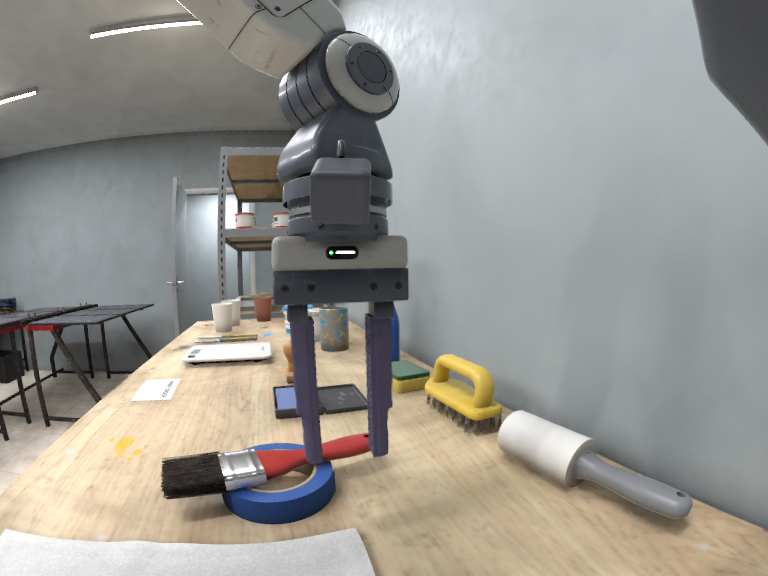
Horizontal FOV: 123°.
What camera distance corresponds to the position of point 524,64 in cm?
41.4

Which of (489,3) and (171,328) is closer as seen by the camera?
(489,3)

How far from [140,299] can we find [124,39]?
2.746 meters

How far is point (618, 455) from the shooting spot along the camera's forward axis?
12.00 inches

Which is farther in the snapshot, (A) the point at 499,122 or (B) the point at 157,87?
(B) the point at 157,87

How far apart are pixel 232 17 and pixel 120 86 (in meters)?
3.348

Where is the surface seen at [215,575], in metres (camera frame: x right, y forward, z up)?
(-0.118, 0.175, -0.201)

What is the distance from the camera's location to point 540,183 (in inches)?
16.66

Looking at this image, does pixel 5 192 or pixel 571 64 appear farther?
pixel 5 192

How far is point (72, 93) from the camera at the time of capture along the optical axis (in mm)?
1976

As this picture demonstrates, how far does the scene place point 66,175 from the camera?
9.699 feet

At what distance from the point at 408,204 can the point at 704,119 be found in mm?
681

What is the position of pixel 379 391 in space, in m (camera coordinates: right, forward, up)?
(-0.003, 0.227, -0.067)

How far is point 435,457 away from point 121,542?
1.075 feet

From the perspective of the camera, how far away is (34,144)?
258.1cm

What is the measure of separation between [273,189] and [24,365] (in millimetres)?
4105

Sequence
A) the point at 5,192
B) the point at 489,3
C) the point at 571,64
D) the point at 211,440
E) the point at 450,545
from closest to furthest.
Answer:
1. the point at 450,545
2. the point at 571,64
3. the point at 211,440
4. the point at 489,3
5. the point at 5,192

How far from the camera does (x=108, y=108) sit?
8.043ft

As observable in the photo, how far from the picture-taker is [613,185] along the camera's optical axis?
31.4cm

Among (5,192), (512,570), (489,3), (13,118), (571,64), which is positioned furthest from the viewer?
(5,192)

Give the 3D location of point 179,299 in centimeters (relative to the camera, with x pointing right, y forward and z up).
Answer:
(-193.3, 301.8, -10.9)

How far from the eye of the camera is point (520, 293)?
1.566ft

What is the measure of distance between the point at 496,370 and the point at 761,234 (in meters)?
0.423
